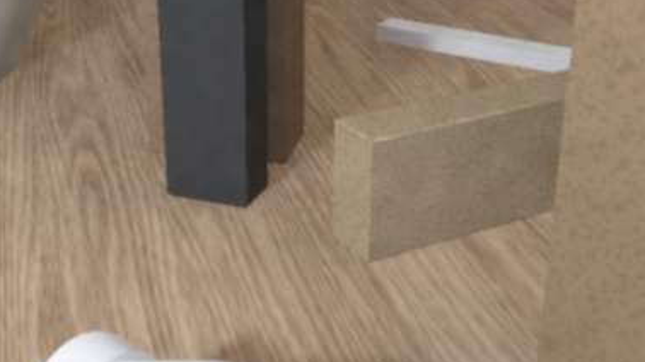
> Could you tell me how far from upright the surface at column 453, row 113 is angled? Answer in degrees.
88
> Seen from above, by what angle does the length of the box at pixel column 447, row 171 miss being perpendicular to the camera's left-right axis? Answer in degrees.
58
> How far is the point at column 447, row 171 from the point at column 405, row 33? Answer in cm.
21.8
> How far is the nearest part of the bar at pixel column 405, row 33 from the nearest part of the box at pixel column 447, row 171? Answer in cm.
9.9
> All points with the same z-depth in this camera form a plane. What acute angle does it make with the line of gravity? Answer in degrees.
24
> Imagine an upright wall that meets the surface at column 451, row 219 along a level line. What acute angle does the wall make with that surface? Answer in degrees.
0
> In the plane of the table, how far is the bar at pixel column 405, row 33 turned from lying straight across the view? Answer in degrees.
31
